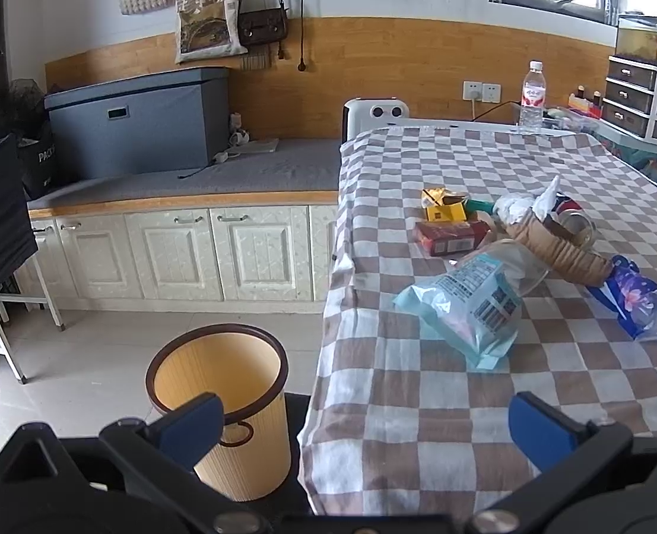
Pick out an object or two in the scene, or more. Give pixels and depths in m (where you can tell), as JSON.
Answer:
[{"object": "red box", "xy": [448, 236], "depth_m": 0.509}, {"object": "water bottle", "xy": [532, 98]}, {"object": "tan ribbed waste bin", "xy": [229, 401]}, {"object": "checkered table", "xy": [478, 410], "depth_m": 0.303}, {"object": "light blue snack bag", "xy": [463, 309], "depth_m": 0.358}, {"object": "brown paper cup sleeve", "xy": [555, 246], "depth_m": 0.406}]

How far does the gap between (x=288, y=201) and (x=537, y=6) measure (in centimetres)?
139.6

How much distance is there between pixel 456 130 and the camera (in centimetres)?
101.9

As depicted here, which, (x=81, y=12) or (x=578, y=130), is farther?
(x=81, y=12)

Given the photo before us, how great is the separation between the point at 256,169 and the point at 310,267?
1.302 ft

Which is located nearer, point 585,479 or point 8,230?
point 585,479

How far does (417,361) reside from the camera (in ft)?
1.164

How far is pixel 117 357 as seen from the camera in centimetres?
147.3

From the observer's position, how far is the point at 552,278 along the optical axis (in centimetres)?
46.4

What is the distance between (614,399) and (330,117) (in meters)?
1.731

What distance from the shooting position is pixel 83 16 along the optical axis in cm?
162.9

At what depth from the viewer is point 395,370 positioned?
349mm

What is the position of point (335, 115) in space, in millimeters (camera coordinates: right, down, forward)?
(20, -651, 1832)

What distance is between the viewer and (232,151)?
175.7 centimetres

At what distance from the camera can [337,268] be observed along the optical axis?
1.647 feet

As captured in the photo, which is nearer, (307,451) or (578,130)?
(307,451)

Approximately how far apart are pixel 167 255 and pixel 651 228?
1.502m

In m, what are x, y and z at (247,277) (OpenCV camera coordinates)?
(-0.296, 0.035, 1.595)
